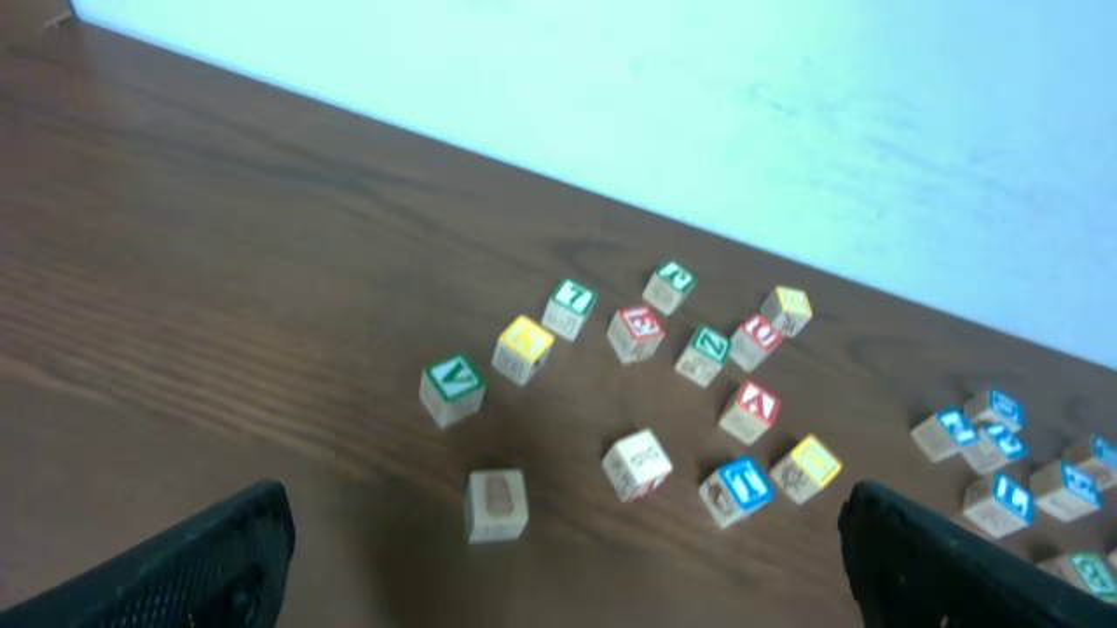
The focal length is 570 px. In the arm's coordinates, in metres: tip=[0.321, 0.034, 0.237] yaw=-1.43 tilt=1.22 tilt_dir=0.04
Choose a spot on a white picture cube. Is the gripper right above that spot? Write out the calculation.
White picture cube: at (494, 491)
Where the gripper would land: below the picture
Offset right in the picture ≈ 0.023 m
Offset up in the picture ≈ 0.103 m
Picture right, in the arm's axes = (cos(yaw), sin(yaw)) = (cos(-1.43), sin(-1.43)) = (0.140, -0.990)
Picture up, in the arm's axes = (-sin(yaw), cos(yaw)) = (0.990, 0.140)
Move = offset right × picture right + offset up × picture up = 0.023 × (0.140, -0.990) + 0.103 × (0.990, 0.140) = (0.105, -0.008) m
New position = tip + move = (0.321, 0.034) + (0.105, -0.008) = (0.426, 0.026) m
Length of the move = √(0.105² + (-0.008)²) = 0.105 m
Lined up (within 0.02 m)? 0.105 ≥ 0.02, so no
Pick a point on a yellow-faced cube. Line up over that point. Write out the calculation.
Yellow-faced cube: at (526, 341)
Where the gripper would land: below the picture
Offset right in the picture ≈ 0.034 m
Offset up in the picture ≈ 0.213 m
Picture right, in the arm's axes = (cos(yaw), sin(yaw)) = (cos(-1.43), sin(-1.43)) = (0.140, -0.990)
Picture up, in the arm's axes = (-sin(yaw), cos(yaw)) = (0.990, 0.140)
Move = offset right × picture right + offset up × picture up = 0.034 × (0.140, -0.990) + 0.213 × (0.990, 0.140) = (0.216, -0.004) m
New position = tip + move = (0.321, 0.034) + (0.216, -0.004) = (0.537, 0.030) m
Length of the move = √(0.216² + (-0.004)²) = 0.216 m
Lined up before moving (within 0.02 m)? 0.216 ≥ 0.02, so no
